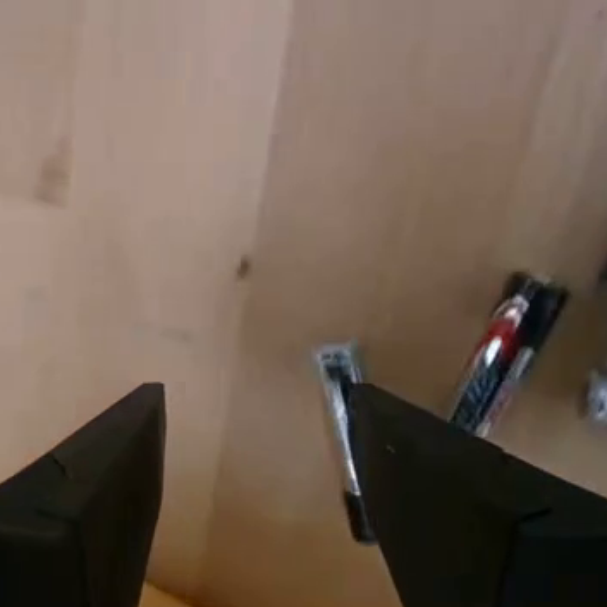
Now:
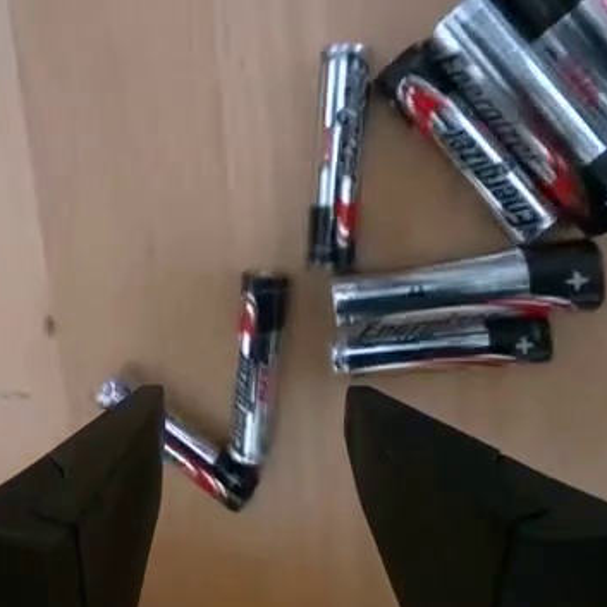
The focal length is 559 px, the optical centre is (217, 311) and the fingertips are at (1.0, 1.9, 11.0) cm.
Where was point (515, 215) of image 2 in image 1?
out of view
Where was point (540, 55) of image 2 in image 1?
out of view
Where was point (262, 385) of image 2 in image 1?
[498, 405]
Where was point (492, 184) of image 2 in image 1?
out of view
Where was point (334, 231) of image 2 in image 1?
out of view
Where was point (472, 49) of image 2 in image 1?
out of view
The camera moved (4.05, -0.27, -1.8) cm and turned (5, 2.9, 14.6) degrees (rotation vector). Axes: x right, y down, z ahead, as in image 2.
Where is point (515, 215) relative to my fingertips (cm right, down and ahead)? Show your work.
Same point in image 1: out of view, so can't triangulate
Estimated depth ≈ 10.3 cm
Right of the camera = (x - centre x) * depth / focal length = (515 - 217) * 10.3 / 559 = 5.5 cm
Down from the camera = (y - centre y) * depth / focal length = (215 - 311) * 10.3 / 559 = -1.8 cm
Offset = (right, down, depth) - fingertips = (5.5, -1.8, 10.3) - (1.0, 1.9, 11.0) = (4.5, -3.7, -0.7) cm
If I closed now, would that point be between the fingertips? no
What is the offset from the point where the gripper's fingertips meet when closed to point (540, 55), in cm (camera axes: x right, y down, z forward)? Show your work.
Same point in image 1: out of view, so can't triangulate
Estimated depth ≈ 9.5 cm
Right of the camera = (x - centre x) * depth / focal length = (540 - 217) * 9.5 / 559 = 5.5 cm
Down from the camera = (y - centre y) * depth / focal length = (55 - 311) * 9.5 / 559 = -4.4 cm
Offset = (right, down, depth) - fingertips = (5.5, -4.4, 9.5) - (1.0, 1.9, 11.0) = (4.5, -6.3, -1.5) cm
If I closed now, would that point be between the fingertips? no
